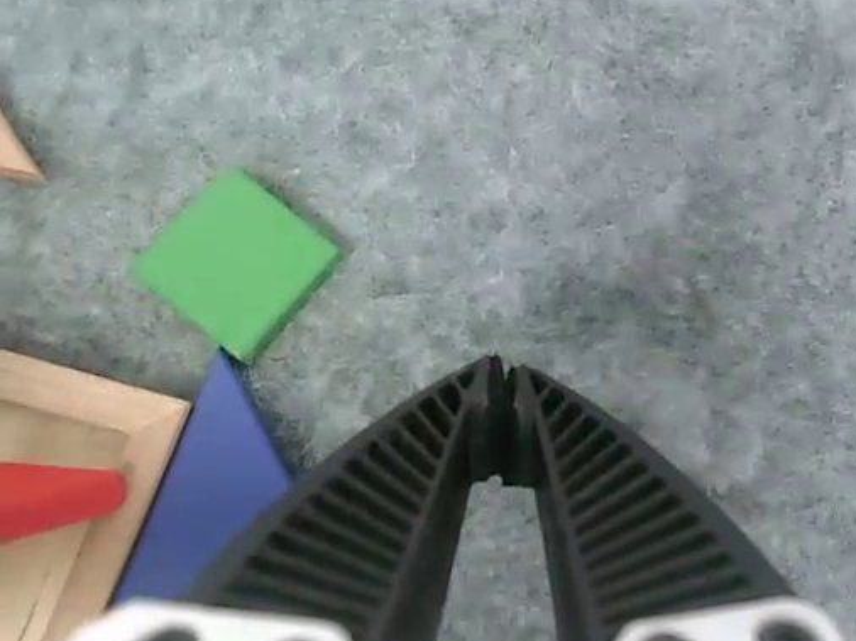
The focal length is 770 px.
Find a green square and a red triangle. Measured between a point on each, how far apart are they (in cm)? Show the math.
Green square: pixel (239, 261), depth ≈ 19.0 cm
Red triangle: pixel (43, 498), depth ≈ 15.6 cm
Gap in the image plane ≈ 5.5 cm
Depth gap = 19.0 - 15.6 = 3.4 cm
Straight-line distance = sqrt(gap in the image plane^2 + depth gap^2) = sqrt(5.5^2 + 3.4^2) = 6.5 cm
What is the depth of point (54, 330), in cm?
18.5
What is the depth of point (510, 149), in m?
0.212
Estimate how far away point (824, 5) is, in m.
0.237
